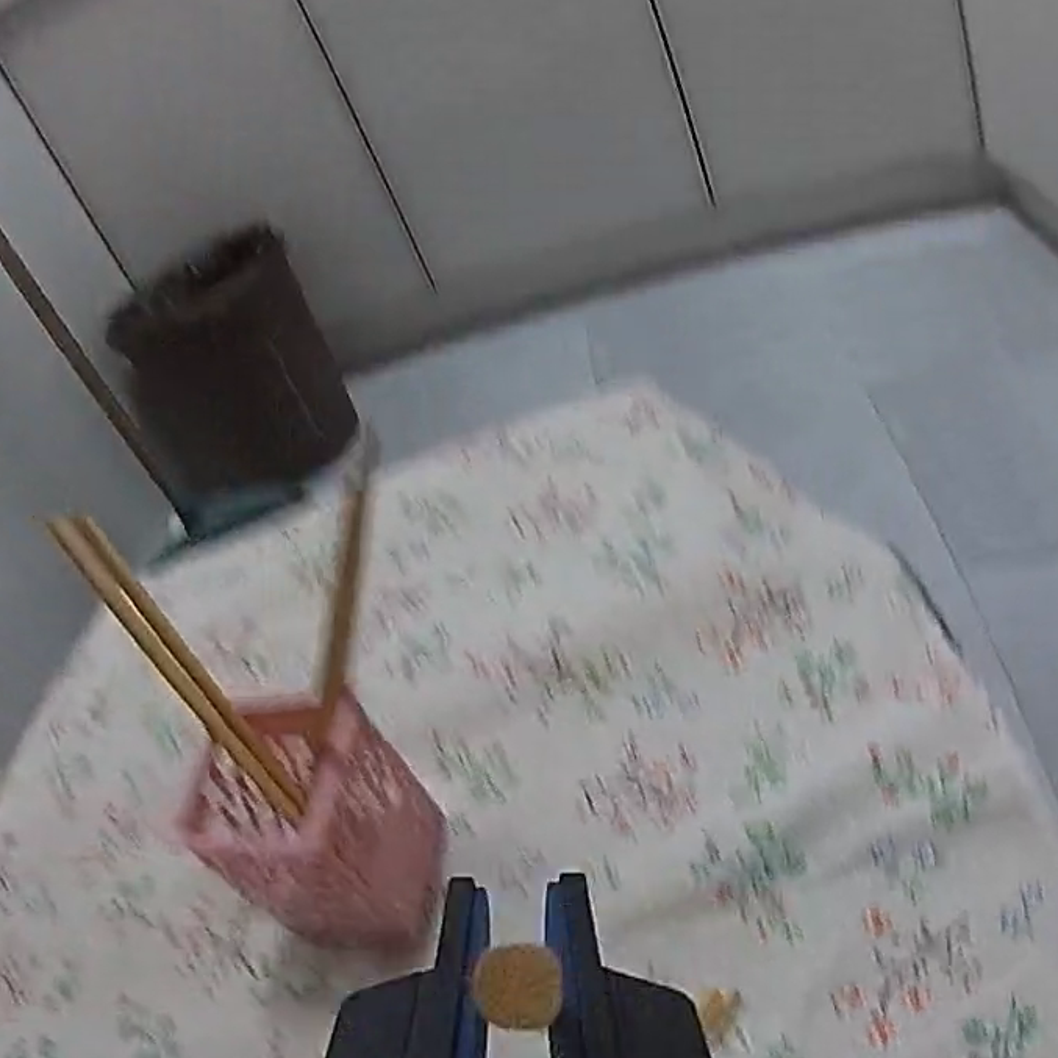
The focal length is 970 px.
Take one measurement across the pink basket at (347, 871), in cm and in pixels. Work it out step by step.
Real span ≈ 9.2 cm
Opposite edges: (260, 906), (389, 746)
Apparent span = √((389 − 260)² + (906 − 746)²) = 206 px
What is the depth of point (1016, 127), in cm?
96.4
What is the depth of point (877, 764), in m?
0.39
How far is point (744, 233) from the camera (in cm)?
123.3
